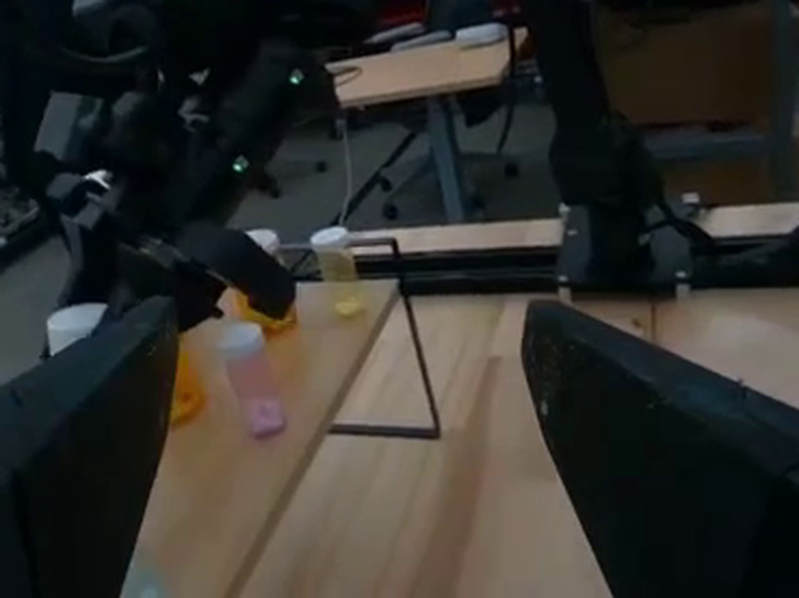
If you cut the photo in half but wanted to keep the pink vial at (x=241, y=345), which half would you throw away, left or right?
right

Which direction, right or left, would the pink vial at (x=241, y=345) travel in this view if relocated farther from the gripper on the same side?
left

